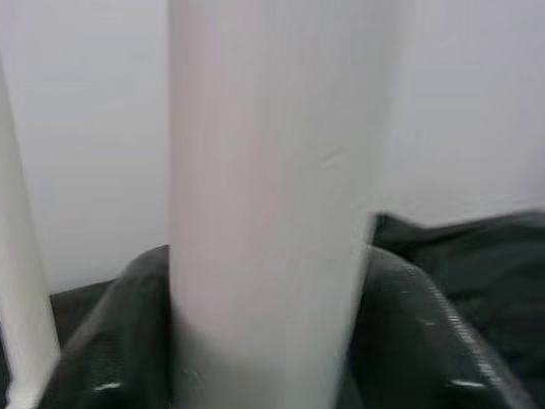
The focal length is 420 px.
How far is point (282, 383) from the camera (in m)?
0.069
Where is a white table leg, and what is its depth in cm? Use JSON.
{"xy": [266, 254], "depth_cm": 6.1}
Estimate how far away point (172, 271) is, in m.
0.072
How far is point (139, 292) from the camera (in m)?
0.071
